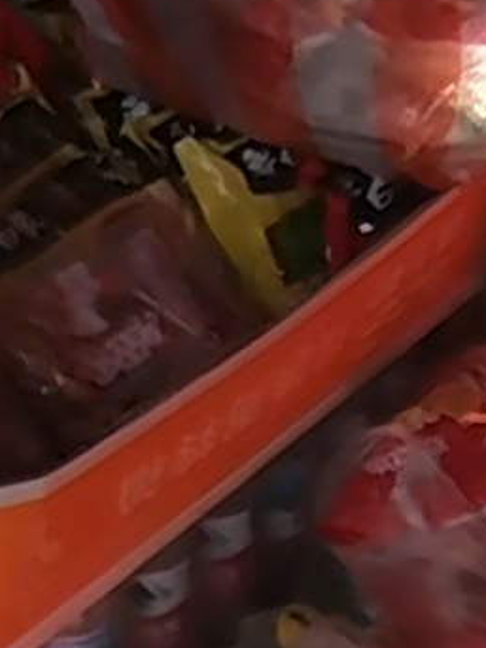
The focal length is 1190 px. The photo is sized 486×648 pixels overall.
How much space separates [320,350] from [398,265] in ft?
0.239

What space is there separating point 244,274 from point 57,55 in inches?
6.52

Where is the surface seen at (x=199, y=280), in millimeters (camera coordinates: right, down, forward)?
(-24, -23, 658)

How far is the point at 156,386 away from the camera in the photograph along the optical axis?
575mm

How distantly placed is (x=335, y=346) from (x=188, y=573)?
0.754 feet

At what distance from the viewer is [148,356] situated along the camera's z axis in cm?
57.4

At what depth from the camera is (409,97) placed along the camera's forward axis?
563 mm

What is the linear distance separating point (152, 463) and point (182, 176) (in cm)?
20.3

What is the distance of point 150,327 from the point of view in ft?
1.906

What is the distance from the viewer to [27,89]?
673 mm

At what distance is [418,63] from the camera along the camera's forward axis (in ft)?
1.816

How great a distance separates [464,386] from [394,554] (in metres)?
0.102

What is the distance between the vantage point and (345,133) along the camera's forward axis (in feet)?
1.929

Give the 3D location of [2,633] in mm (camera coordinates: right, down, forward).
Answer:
(-102, 132, 502)

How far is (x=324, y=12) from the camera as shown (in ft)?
1.814

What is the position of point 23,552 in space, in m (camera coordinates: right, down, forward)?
(-0.088, 0.092, 0.478)

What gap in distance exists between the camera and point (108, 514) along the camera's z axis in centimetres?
52.1

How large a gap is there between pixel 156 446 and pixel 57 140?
229 millimetres
